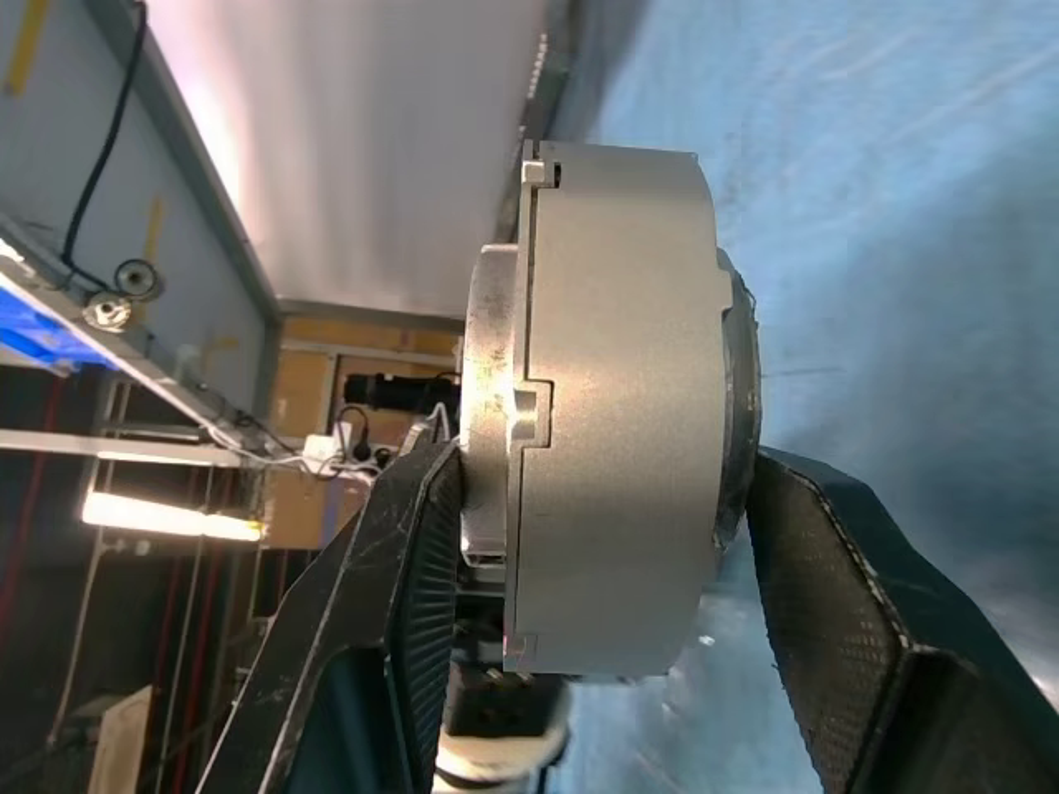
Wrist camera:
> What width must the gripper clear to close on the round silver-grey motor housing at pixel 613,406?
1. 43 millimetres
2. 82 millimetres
1. 43 millimetres
